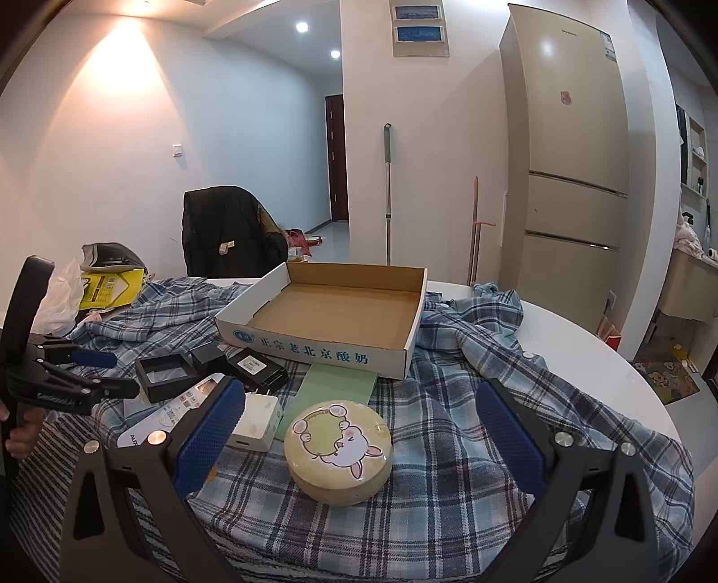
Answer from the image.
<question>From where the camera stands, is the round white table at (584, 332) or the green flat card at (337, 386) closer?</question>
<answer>The green flat card.</answer>
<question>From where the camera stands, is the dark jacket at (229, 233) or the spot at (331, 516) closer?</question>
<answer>The spot at (331, 516).</answer>
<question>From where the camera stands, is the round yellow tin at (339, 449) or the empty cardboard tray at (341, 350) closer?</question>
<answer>The round yellow tin.</answer>
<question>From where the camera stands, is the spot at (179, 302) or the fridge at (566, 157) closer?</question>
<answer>The spot at (179, 302).</answer>
